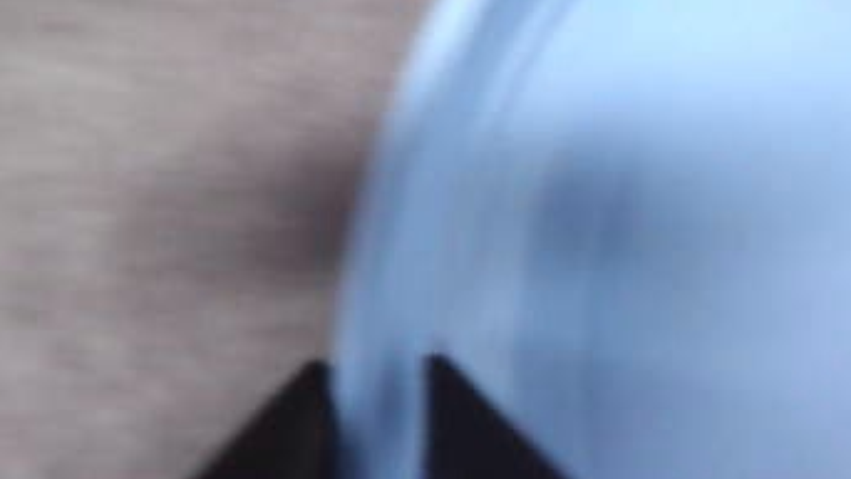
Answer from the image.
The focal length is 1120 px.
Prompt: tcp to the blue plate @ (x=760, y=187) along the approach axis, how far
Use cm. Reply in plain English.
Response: It's 3.3 cm.

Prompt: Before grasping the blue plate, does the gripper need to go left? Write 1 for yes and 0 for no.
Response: 0

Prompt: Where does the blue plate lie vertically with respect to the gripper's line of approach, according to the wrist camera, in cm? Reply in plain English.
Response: Around 1.0 cm up, I think.

